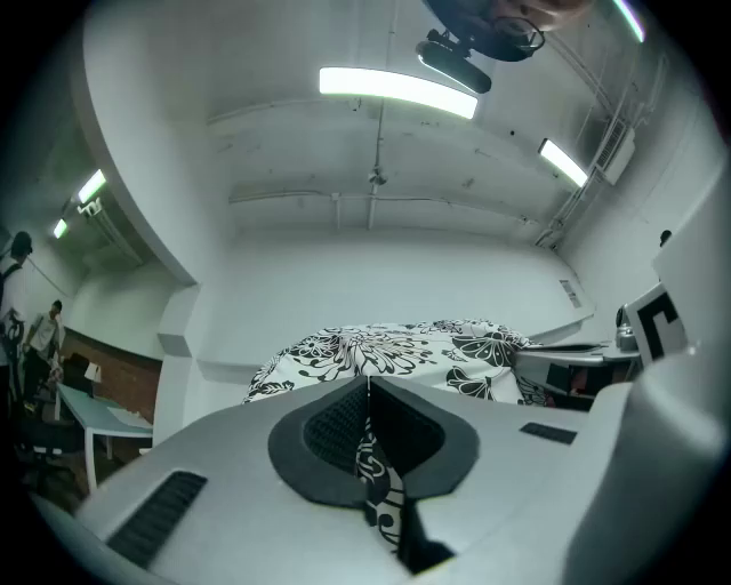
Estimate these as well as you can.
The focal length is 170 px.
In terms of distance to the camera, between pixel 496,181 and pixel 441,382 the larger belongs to pixel 496,181.
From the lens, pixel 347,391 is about 0.087 m away.
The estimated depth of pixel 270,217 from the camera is 0.359 m.
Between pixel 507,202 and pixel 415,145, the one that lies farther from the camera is pixel 507,202.
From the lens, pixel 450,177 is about 0.355 m away.
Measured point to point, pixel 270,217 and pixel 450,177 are 0.449 m apart.
